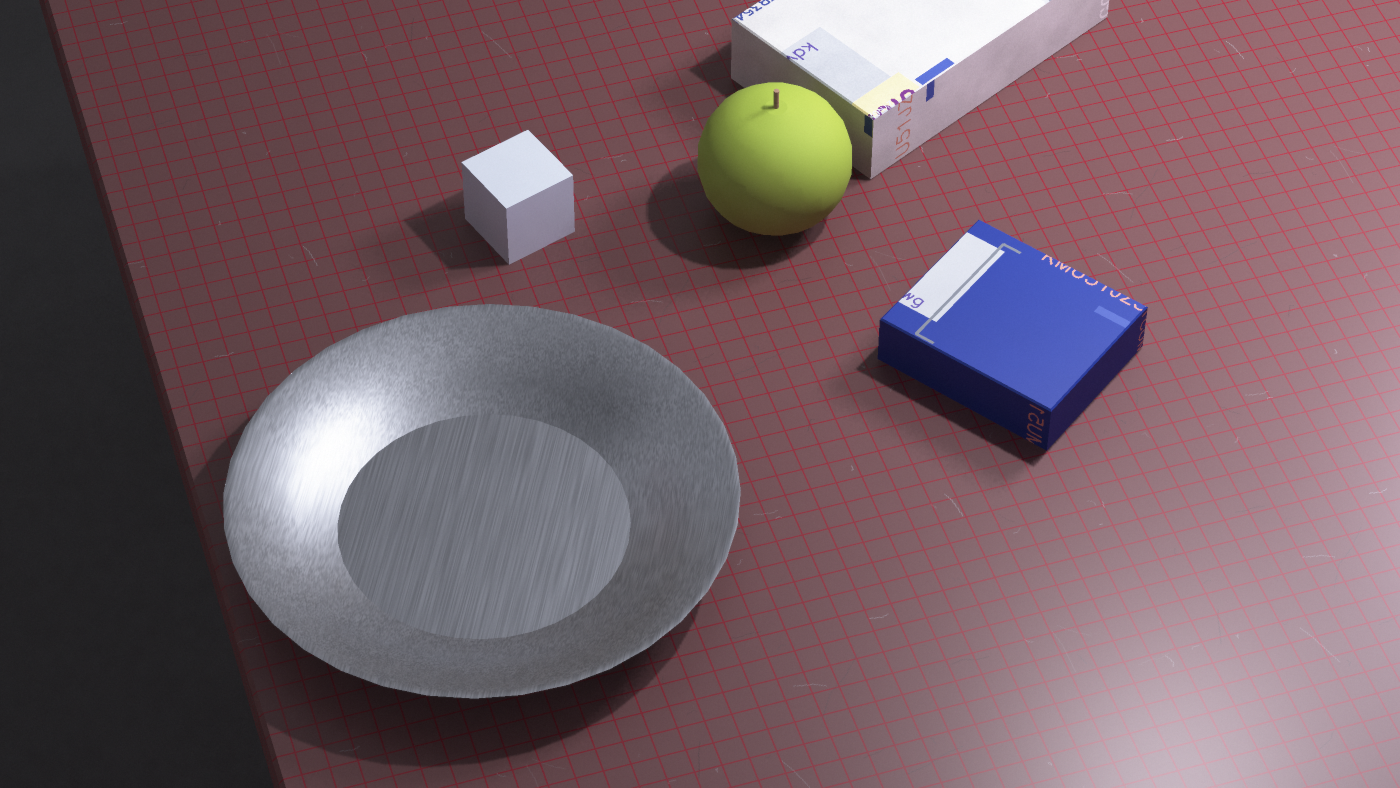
The Euclidean distance from the point at (x=1261, y=214) to the block at (x=518, y=196) measures 1 foot.
From the look of it, the plate at (x=481, y=501) is 5 feet from the camera.
In this image, the depth of the box at (x=1012, y=334) is roughly 5 feet.
The distance from the point at (x=153, y=636) to the point at (x=543, y=759) is 3 feet.
